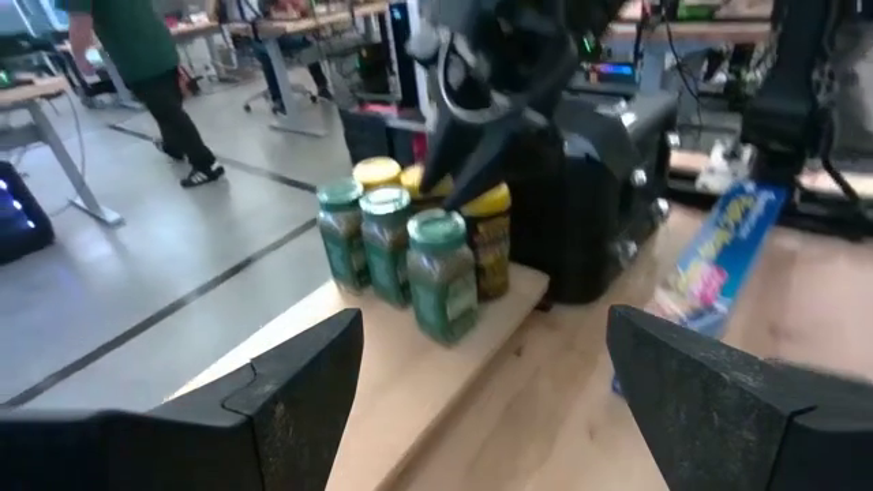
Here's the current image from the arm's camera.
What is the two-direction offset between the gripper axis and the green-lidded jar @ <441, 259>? left: 0.010 meters; down: 0.071 meters
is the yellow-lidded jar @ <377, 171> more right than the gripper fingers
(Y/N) N
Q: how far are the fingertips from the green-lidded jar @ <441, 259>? around 0.238 meters
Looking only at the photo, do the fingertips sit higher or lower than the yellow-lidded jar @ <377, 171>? lower
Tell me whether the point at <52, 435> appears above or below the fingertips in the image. below
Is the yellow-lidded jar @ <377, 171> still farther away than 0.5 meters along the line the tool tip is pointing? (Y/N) N
